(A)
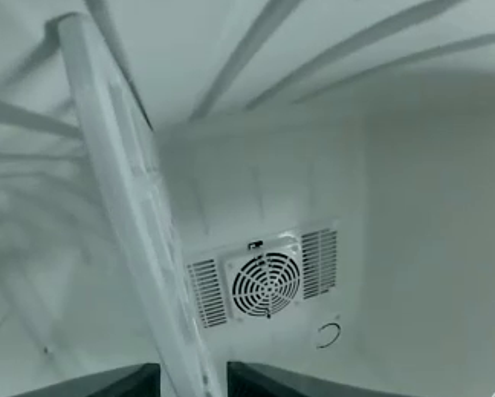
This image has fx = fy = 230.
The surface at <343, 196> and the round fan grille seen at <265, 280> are 12.9 centimetres apart.
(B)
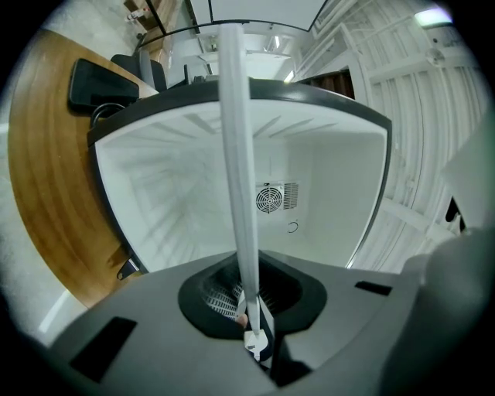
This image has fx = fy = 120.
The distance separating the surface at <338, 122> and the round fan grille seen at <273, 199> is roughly 26.0 centimetres.
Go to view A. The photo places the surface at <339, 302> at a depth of 29.2 centimetres.
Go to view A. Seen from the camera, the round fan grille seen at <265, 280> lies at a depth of 25.0 centimetres.
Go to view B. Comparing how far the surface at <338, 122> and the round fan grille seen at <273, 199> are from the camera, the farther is the round fan grille seen at <273, 199>.
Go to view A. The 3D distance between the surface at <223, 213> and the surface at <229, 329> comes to 14.2 centimetres.
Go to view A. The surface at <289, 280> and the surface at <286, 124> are 16.8 centimetres apart.
